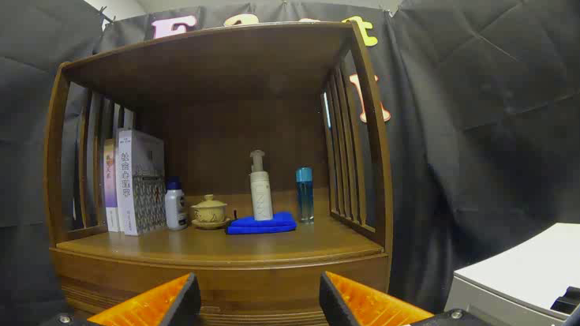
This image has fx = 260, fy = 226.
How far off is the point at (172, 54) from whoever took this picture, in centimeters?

38.4cm

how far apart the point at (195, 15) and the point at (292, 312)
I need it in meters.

1.520m

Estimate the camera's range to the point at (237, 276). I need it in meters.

0.291m

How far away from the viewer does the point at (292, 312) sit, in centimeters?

28.9cm

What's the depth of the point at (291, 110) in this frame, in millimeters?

699mm

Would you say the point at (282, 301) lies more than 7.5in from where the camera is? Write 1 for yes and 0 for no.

1

